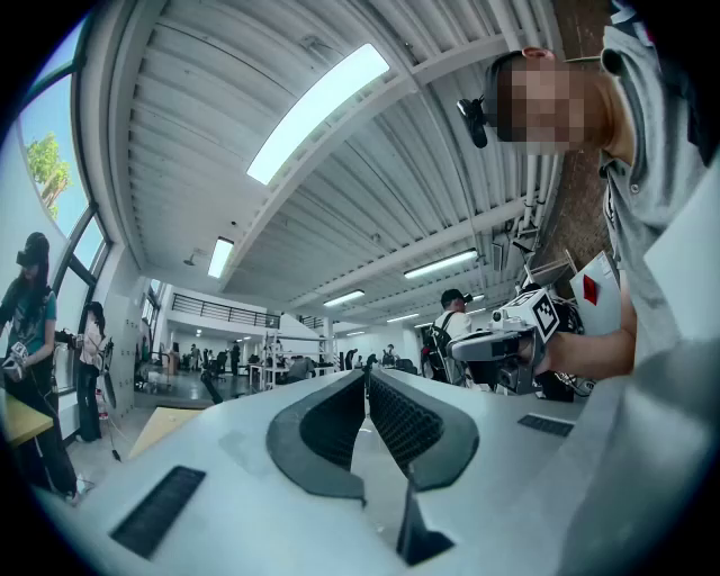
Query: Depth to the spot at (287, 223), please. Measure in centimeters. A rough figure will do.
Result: 200 centimeters
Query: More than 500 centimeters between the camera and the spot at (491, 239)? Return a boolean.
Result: False
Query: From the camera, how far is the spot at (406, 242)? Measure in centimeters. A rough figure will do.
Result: 259 centimeters
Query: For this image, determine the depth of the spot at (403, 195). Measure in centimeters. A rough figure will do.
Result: 176 centimeters
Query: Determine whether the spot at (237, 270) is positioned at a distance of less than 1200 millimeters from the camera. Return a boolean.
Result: False
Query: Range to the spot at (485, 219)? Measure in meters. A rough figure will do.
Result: 1.93 meters
